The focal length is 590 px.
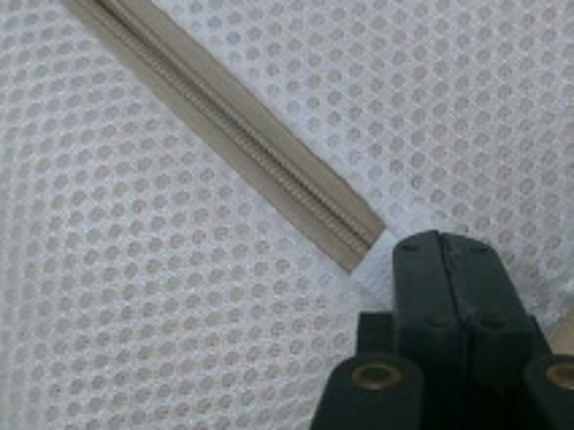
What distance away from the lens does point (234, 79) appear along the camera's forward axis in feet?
0.426

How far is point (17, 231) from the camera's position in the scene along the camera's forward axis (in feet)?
0.456

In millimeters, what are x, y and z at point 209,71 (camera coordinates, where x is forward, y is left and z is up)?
(132, 16, 30)

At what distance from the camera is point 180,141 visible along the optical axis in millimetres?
131

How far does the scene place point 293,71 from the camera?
0.414 feet

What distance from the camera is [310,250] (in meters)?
0.118

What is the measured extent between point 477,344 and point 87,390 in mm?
88

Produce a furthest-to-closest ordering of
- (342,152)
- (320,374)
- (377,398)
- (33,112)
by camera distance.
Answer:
(33,112) → (342,152) → (320,374) → (377,398)

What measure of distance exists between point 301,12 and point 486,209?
0.059m

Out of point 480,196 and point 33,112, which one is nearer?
point 480,196

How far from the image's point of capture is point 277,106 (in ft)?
0.412

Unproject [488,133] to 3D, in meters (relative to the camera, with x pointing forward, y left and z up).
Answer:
(0.110, -0.039, 0.016)

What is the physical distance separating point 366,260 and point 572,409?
53 mm

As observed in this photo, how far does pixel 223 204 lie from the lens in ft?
0.411

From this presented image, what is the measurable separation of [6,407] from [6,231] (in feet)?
0.123

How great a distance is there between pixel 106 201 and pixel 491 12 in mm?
89

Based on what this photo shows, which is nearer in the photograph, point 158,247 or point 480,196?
point 480,196

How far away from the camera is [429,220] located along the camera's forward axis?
0.105 metres

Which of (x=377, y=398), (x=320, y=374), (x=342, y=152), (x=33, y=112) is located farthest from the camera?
(x=33, y=112)

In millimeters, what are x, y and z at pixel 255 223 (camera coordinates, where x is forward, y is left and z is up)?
(122, 6, -2)

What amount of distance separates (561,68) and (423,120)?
0.093ft

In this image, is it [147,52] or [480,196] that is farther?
[147,52]

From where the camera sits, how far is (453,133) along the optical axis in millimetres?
113
